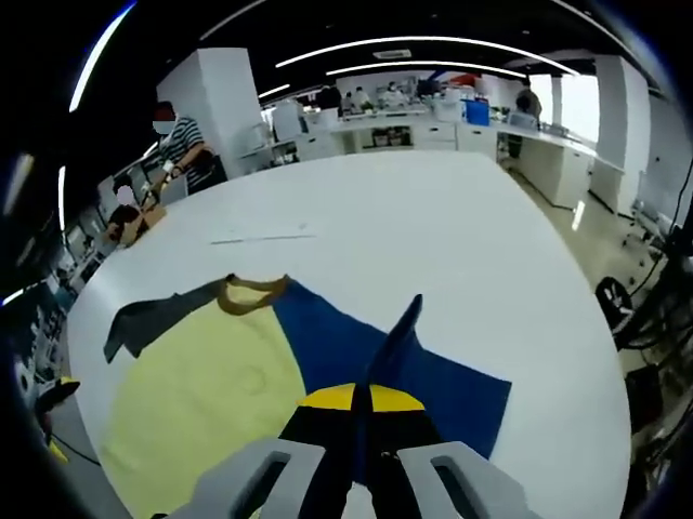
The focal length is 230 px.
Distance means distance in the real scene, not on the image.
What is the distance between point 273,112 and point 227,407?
2565 millimetres

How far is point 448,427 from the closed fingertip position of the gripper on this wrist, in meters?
0.072

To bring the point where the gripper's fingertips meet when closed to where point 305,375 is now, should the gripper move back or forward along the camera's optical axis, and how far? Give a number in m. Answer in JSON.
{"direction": "forward", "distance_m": 0.065}

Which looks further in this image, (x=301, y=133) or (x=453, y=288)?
(x=301, y=133)

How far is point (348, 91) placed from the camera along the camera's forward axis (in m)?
3.885

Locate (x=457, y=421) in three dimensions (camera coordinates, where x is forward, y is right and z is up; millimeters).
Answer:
(130, 71, -102)

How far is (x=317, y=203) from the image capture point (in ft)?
1.597

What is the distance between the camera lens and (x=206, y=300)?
30.1 cm

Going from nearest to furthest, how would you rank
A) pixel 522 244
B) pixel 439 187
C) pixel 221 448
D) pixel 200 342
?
1. pixel 221 448
2. pixel 200 342
3. pixel 522 244
4. pixel 439 187

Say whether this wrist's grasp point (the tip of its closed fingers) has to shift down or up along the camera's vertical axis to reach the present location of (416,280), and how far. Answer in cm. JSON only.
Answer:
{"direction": "up", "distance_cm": 5.3}

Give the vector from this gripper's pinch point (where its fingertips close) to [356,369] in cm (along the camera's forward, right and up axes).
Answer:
(6.7, -1.2, -2.6)

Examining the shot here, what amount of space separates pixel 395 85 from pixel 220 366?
5616 millimetres

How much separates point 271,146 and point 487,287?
100.88 inches

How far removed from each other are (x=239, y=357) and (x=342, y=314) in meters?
0.123

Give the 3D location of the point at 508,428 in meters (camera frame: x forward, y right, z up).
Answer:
(0.124, 0.119, -0.120)

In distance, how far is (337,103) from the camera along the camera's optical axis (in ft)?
11.131

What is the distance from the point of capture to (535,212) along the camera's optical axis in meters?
0.351

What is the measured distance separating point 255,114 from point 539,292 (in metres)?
3.534

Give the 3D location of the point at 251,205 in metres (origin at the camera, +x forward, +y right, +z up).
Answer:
(0.574, -0.299, 0.204)

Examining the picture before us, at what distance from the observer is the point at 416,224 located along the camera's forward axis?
361 millimetres

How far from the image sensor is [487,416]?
0.128 meters

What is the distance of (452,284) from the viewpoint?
252mm

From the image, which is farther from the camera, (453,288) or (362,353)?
(453,288)

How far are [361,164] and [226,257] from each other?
50.2 centimetres

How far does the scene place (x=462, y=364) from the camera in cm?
17.8

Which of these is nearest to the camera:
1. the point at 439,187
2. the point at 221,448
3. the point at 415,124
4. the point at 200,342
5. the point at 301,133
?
the point at 221,448

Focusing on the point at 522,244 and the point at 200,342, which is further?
the point at 522,244
